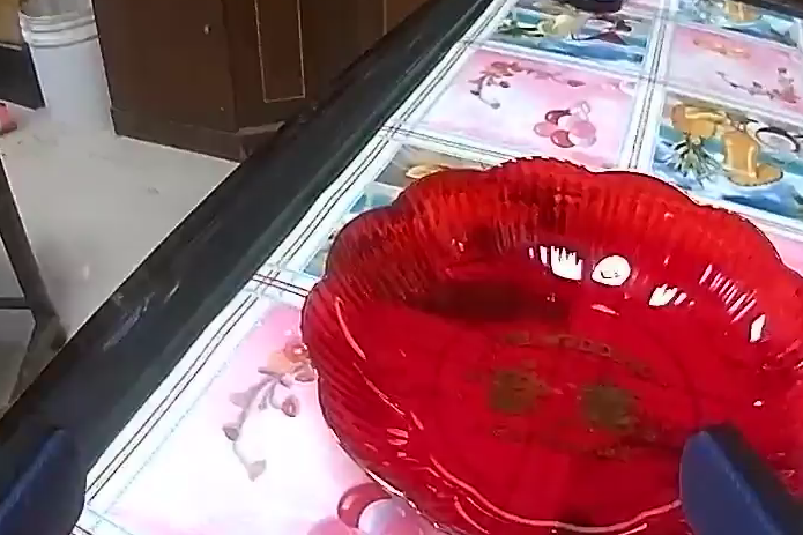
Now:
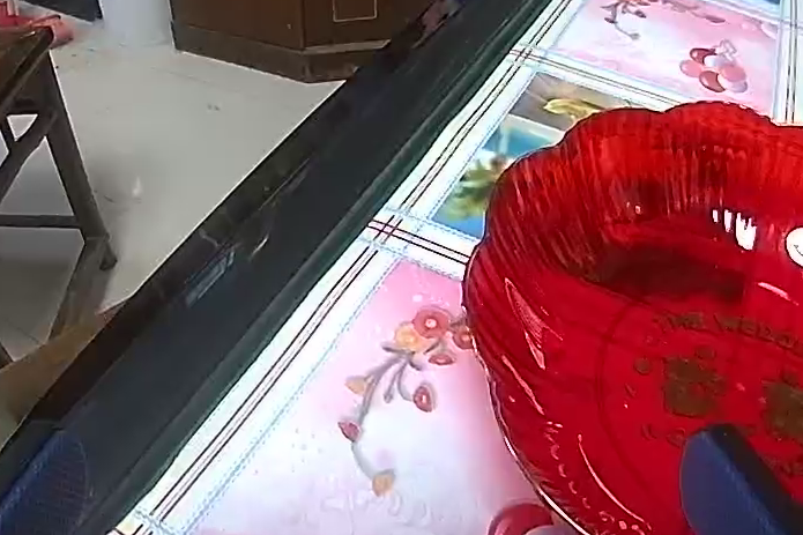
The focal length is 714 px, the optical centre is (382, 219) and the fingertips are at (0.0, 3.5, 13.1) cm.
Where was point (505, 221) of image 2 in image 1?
[347, 269]
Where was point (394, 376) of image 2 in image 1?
[267, 391]
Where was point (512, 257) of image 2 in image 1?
[356, 296]
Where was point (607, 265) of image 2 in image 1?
[443, 298]
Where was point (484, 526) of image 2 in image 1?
[335, 500]
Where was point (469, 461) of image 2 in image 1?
[323, 453]
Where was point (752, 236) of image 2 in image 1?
[577, 267]
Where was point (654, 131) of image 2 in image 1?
[481, 186]
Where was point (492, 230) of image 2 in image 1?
[333, 277]
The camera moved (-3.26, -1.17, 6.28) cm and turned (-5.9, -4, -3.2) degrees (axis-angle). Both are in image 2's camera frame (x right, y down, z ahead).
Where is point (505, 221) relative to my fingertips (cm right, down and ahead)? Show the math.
In image 1: (347, 269)
Lens distortion: small
Without the rotation = (347, 269) rotated by (5.9, 4, 3.2) degrees = (396, 195)
Parallax in x = 396 - 505 = -109 px
Pixels from centre = 396 - 382 = 14 px
Depth = (focal length * move right - pixels from centre * move ahead) / parallax = (714 * (-3.26) - 14 * 6.28) / (-109) = (-2327.64 - 87.92) / (-109) = -2415.56 / (-109) = 22.2 cm
Right of the camera = (x - centre x) * depth / focal length = (505 - 382) * 22.2 / 714 = 3.8 cm
Down from the camera = (y - centre y) * depth / focal length = (221 - 219) * 22.2 / 714 = 0.1 cm
Offset = (right, down, depth) - fingertips = (3.8, 0.1, 22.2) - (0.0, 3.5, 13.1) = (3.8, -3.4, 9.1) cm
Between the fingers? no
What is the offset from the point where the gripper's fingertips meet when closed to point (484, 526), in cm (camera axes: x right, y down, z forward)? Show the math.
In image 1: (335, 500)
Lens distortion: too large to triangulate
Depth: about 18.1 cm
Right of the camera: about 2.8 cm
Down from the camera: about 8.4 cm
Offset = (right, down, depth) - fingertips = (2.8, 8.4, 18.1) - (0.0, 3.5, 13.1) = (2.8, 4.9, 5.0) cm
Between the fingers? no
